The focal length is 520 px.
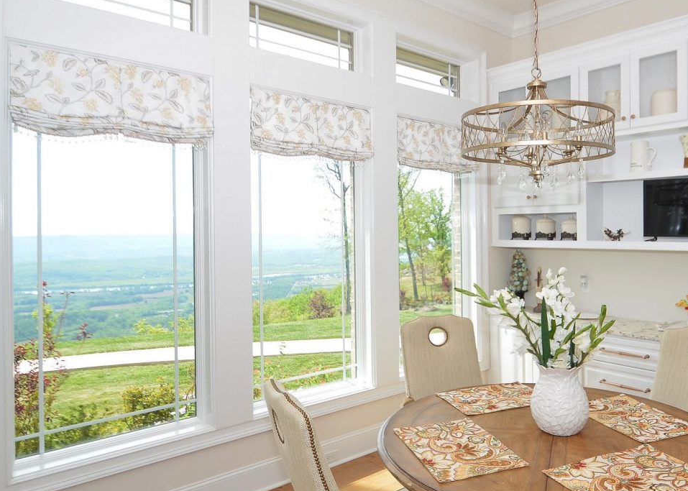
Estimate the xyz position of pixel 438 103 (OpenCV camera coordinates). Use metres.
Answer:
(0.67, -1.01, 3.71)

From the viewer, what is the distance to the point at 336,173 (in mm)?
3269

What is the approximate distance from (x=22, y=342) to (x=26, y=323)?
82 mm

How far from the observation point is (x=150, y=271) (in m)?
2.55

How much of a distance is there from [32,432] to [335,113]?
2.21 metres

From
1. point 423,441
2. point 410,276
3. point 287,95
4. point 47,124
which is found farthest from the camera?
point 410,276

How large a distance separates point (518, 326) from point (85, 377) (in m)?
1.89

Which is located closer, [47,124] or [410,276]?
[47,124]

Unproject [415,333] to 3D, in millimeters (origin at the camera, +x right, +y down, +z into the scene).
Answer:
(365, 449, 2639)

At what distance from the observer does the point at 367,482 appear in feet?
9.54

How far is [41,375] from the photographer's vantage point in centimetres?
223

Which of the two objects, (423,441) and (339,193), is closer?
(423,441)

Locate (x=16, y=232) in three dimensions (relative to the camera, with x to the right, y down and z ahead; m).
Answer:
(-1.37, -0.05, 2.17)

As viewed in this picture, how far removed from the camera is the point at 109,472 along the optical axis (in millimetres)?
2293

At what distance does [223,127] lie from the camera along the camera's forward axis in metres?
2.64

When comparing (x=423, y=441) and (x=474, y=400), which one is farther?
(x=474, y=400)

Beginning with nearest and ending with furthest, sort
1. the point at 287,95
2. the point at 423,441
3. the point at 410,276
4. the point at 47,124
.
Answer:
the point at 423,441 < the point at 47,124 < the point at 287,95 < the point at 410,276

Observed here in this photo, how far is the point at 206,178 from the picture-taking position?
8.62ft

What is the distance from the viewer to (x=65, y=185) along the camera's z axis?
230 centimetres

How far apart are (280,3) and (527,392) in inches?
95.4

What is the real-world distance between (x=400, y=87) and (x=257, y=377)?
6.75 feet

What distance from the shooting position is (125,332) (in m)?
2.47

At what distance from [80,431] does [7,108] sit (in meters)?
1.42
